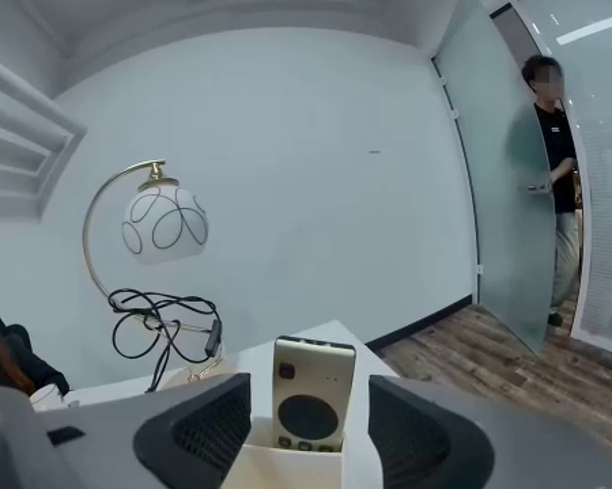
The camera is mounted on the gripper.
**Question:** Is point 229,171 at less than 180 cm from the camera?
A: Yes B: No
**Answer:** A

**Question:** How much distance separates the camera from the remote near 313,382?
A: 6 cm B: 9 cm
**Answer:** B

**Question:** Which is nearer to us in this shot, point 434,186 or point 215,323?
A: point 215,323 B: point 434,186
**Answer:** A

**Question:** From this vantage point, how far off is point 347,314?
A: 69 cm B: 243 cm C: 129 cm D: 457 cm
**Answer:** C

